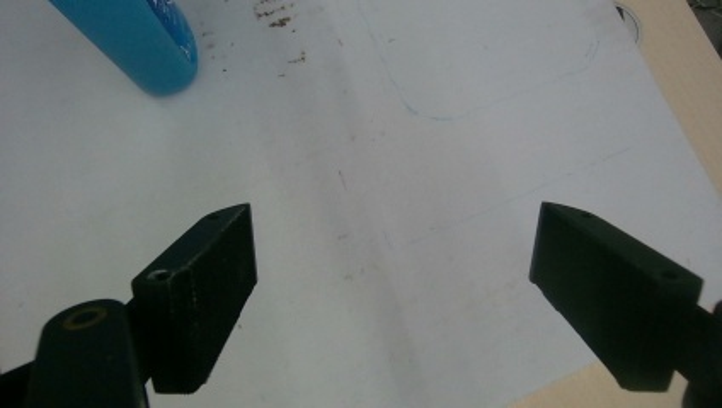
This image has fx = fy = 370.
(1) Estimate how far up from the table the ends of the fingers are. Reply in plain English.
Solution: The tool tip's height over the table is 5.6 in.
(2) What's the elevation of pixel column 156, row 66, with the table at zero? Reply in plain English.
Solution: Relative to the table, the height of pixel column 156, row 66 is 1.5 in.
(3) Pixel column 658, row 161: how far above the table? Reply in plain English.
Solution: Relative to the table, the height of pixel column 658, row 161 is 0.0 in.
